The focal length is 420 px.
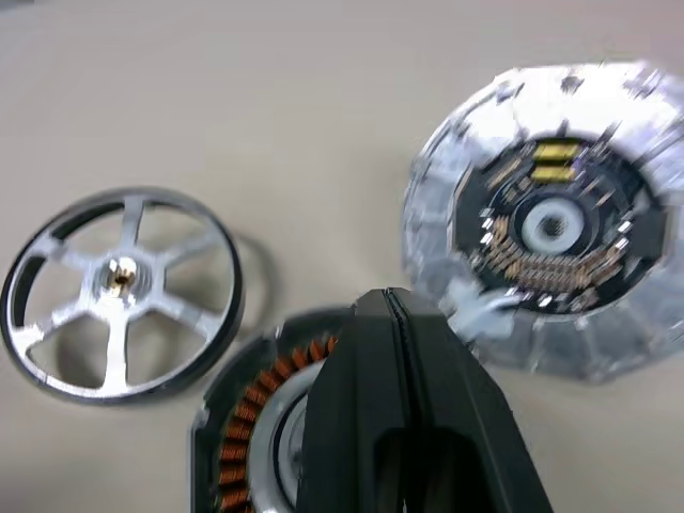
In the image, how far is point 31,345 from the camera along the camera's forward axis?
141 mm

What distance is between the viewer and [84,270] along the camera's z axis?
14.8 cm

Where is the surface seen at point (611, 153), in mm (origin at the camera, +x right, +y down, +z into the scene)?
(76, -29, 115)

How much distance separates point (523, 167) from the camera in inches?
4.96

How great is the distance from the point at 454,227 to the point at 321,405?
0.290 ft

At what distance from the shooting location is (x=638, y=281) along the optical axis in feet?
0.377

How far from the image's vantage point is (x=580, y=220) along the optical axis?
121 millimetres

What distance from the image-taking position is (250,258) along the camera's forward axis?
0.207m

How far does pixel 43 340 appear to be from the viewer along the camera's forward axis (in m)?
0.143

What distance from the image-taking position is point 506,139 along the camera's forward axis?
0.412 feet

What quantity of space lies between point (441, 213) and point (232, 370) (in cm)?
8.2

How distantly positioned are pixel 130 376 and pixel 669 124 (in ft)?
0.617

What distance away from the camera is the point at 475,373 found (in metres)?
0.067

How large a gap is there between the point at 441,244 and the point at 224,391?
0.081 metres

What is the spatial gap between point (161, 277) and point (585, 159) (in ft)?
0.462

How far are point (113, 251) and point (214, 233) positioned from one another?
3.6 centimetres

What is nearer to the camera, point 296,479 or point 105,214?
point 296,479

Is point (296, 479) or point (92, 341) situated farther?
point (92, 341)

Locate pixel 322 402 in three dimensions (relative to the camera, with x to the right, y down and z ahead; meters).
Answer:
(-0.002, 0.022, 0.063)

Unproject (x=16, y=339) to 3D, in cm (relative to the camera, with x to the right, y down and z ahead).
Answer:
(-10.8, 2.8, 13.9)
